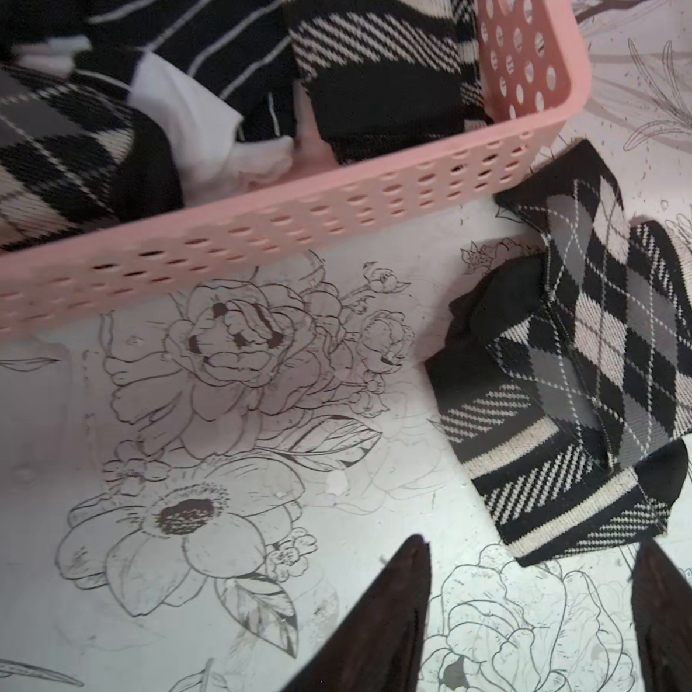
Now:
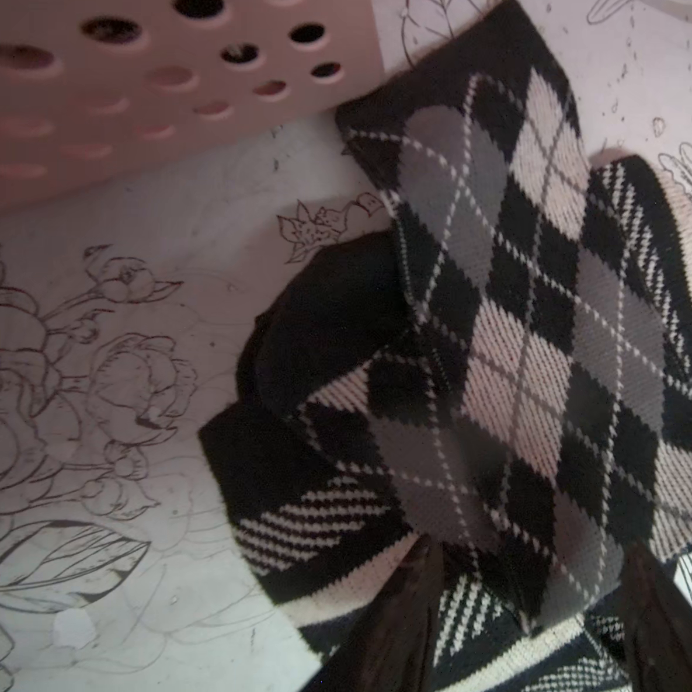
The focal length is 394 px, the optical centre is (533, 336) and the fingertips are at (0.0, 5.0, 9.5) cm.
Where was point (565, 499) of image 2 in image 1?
[628, 397]
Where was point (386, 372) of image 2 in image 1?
[535, 324]
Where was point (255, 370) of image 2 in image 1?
[470, 321]
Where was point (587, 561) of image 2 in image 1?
[642, 428]
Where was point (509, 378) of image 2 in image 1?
[595, 333]
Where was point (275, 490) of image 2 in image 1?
[470, 391]
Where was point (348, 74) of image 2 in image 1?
[513, 178]
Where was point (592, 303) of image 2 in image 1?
[636, 297]
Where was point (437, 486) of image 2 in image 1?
[560, 388]
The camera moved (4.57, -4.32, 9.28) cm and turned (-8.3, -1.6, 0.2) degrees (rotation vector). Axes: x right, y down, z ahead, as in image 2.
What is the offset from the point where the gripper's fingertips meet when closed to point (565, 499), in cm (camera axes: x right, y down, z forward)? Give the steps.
Same point in image 1: (628, 397)
Lens distortion: small
With the camera's turn undone = (628, 397) rotated by (8.3, 1.6, -0.2) degrees = (639, 339)
Shift in y = 339 − 499 = -160 px
Pixels from centre = 339 − 336 = 3 px
Depth = (focal length × move down − pixels from centre × move ahead) / shift = (394 × (-4.32) − 3 × 9.28) / (-160) = (-1702.08 − 27.84) / (-160) = -1729.92 / (-160) = 10.8 cm
Right of the camera ≈ 0.9 cm
Down from the camera ≈ 4.2 cm
Offset = (right, down, depth) − fingertips = (0.9, 4.2, 10.8) − (0.0, 5.0, 9.5) = (0.9, -0.8, 1.3) cm
Between the fingers? no
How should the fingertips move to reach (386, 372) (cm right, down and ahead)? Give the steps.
Same point in image 1: (535, 324)
Lens distortion: small
With the camera's turn undone = (535, 324) rotated by (8.3, 1.6, -0.2) degrees = (546, 266)
Shift in x = 546 − 386 = 160 px
Pixels from centre = 546 − 533 = 13 px
Depth = (focal length × move right − pixels from centre × move ahead) / shift = (394 × 4.57 − 13 × 9.28) / 160 = (1800.58 − 120.64) / 160 = 1679.94 / 160 = 10.5 cm
Right of the camera = (x − centre x) × depth / focal length = (386 − 533) × 10.5 / 394 = -3.9 cm
Down from the camera = (y − centre y) × depth / focal length = (372 − 336) × 10.5 / 394 = 1.0 cm
Offset = (right, down, depth) − fingertips = (-3.9, 1.0, 10.5) − (0.0, 5.0, 9.5) = (-3.9, -4.0, 1.0) cm
Between the fingers? no
